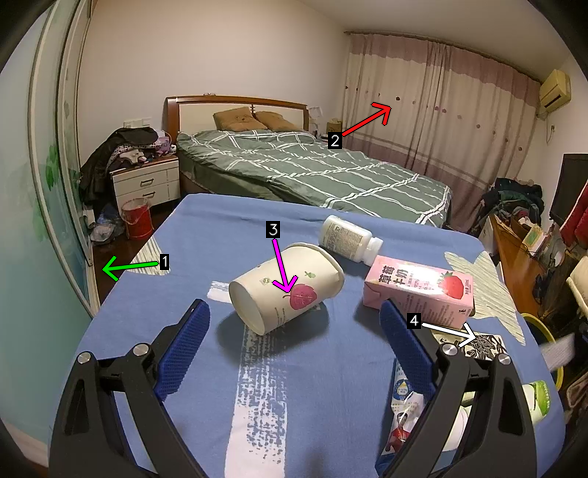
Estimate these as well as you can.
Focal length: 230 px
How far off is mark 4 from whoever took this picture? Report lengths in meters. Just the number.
0.17

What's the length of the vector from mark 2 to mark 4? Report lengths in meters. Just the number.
3.34

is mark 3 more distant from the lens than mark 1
nope

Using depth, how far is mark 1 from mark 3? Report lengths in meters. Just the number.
1.65

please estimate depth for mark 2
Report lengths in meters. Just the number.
2.57

